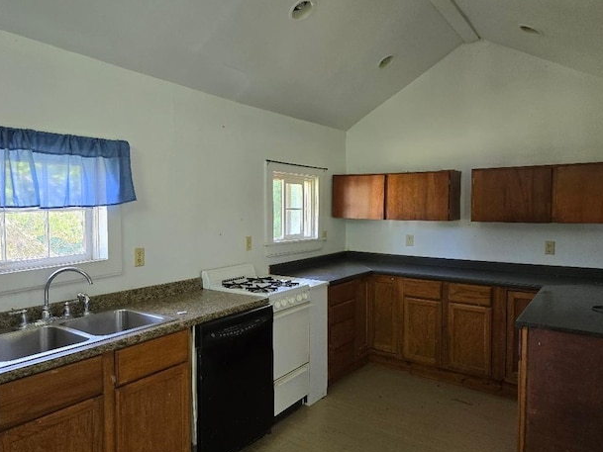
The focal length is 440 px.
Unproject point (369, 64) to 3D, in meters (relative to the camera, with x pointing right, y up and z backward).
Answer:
(0.57, 1.34, -3.71)

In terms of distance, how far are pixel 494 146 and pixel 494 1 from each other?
1.48 meters

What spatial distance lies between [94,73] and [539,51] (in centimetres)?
327

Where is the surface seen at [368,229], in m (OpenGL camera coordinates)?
(0.71, -0.04, -4.72)

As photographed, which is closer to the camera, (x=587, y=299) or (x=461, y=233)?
(x=587, y=299)

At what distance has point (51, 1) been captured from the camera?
2.01m

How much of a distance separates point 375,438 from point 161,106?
2534 mm

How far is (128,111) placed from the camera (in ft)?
8.64

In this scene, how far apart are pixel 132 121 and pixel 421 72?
2.83m

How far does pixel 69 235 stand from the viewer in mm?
2464

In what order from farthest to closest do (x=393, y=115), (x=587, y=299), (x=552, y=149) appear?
(x=393, y=115) → (x=552, y=149) → (x=587, y=299)

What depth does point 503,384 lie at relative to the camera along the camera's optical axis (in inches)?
137

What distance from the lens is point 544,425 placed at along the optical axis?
212cm

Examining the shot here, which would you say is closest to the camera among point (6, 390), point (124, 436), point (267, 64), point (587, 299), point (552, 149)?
point (6, 390)

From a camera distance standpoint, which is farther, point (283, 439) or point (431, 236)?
point (431, 236)

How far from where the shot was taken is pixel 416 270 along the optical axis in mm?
3996

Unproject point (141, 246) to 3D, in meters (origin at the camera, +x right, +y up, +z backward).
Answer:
(-1.00, -0.13, -2.75)

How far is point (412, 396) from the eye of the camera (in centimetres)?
348

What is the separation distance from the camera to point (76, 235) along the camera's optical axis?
250 centimetres

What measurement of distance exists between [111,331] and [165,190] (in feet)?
3.10

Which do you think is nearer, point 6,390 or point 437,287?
point 6,390

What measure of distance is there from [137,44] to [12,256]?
130 cm

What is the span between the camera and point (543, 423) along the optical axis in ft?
6.98
